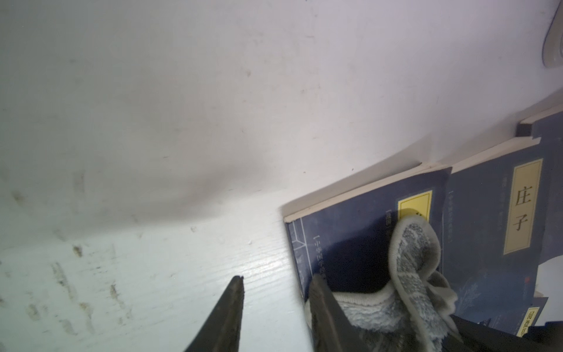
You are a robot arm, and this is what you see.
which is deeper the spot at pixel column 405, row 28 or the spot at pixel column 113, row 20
the spot at pixel column 405, row 28
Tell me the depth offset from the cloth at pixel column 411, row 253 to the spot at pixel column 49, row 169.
-62mm
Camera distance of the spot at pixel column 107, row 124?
95mm
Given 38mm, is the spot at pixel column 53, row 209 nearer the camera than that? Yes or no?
no
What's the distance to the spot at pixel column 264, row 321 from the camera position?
144mm
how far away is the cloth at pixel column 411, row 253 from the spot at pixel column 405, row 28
154mm
